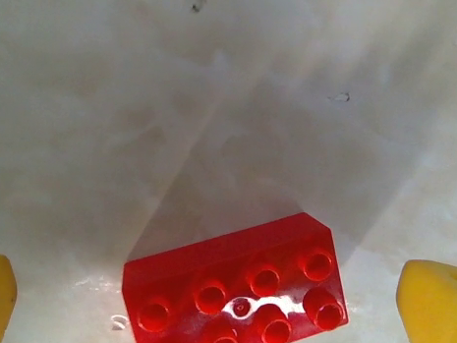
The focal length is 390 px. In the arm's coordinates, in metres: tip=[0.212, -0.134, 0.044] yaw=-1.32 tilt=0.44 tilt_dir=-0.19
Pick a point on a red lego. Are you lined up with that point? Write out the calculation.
Red lego: at (212, 303)
Going straight down, the gripper lands at: (191, 246)
Offset right in the picture ≈ 0.004 m
Offset up in the picture ≈ -0.013 m
Picture right, in the arm's axes = (cos(yaw), sin(yaw)) = (cos(-1.32), sin(-1.32)) = (0.248, -0.969)
Picture up, in the arm's axes = (-sin(yaw), cos(yaw)) = (0.969, 0.248)
Move = offset right * picture right + offset up * picture up = 0.004 * (0.248, -0.969) + (-0.013) * (0.969, 0.248) = (-0.012, -0.007) m
Target = tip + move = (0.212, -0.134) + (-0.012, -0.007) = (0.200, -0.141) m
Length of the move = sqrt((-0.012)^2 + (-0.007)^2) = 0.014 m
Lined up (within 0.02 m)? 0.014 < 0.02, so yes
